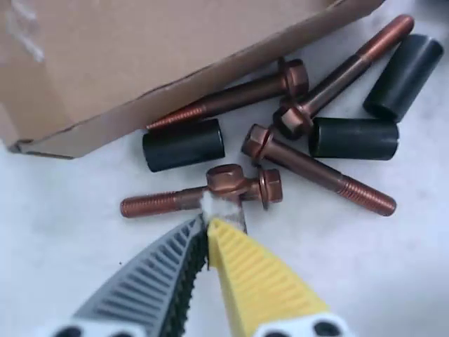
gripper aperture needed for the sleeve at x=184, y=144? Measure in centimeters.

2.1 centimeters

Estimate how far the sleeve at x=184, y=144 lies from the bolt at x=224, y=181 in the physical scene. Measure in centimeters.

2.6 centimeters

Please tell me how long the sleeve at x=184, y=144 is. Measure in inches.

1.5 inches

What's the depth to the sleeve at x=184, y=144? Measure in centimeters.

14.6 centimeters

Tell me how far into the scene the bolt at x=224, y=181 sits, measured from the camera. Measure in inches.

5.6 inches

